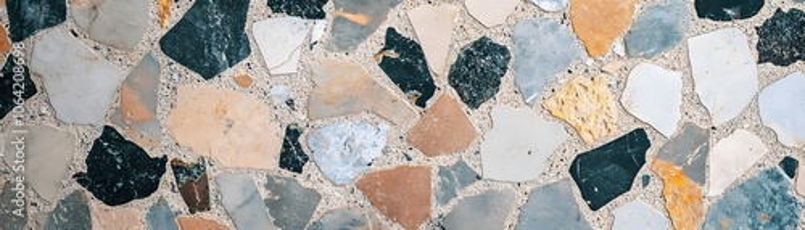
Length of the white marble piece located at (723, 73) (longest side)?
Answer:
41 mm
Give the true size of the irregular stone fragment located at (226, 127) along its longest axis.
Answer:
52 mm
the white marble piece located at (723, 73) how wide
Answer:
28 mm
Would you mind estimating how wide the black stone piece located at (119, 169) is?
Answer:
37 mm
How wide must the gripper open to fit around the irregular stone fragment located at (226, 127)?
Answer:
32 mm
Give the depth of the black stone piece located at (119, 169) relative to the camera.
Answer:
675 mm
